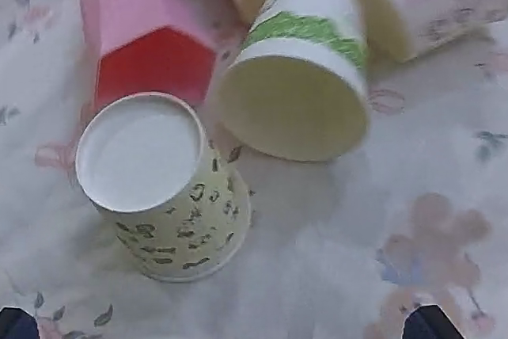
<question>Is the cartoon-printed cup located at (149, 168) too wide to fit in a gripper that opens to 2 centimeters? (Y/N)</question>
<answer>Y.</answer>
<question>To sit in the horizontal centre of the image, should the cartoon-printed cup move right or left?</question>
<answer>Right.</answer>
